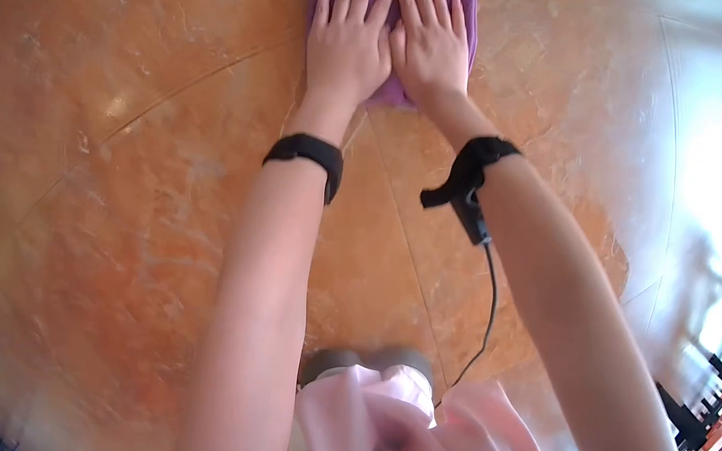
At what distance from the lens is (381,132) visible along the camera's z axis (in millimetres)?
343

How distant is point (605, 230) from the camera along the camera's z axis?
1.455 ft

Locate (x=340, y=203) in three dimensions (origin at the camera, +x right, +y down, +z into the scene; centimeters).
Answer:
(-2.3, -2.5, 36.4)

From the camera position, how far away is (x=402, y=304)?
42.3cm

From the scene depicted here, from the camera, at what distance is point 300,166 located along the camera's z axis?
8.03 inches

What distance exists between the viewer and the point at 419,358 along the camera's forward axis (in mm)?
459

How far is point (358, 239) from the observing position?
0.381m

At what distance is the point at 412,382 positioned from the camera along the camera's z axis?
0.399 metres

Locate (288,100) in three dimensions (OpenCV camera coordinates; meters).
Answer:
(-0.077, -0.133, 0.319)

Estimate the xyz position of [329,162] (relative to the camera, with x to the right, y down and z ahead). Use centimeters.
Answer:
(-2.2, -4.4, 22.1)

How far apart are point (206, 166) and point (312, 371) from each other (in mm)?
326

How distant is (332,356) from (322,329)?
51mm

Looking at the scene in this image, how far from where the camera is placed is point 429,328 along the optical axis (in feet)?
1.489

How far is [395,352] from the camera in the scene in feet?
1.488
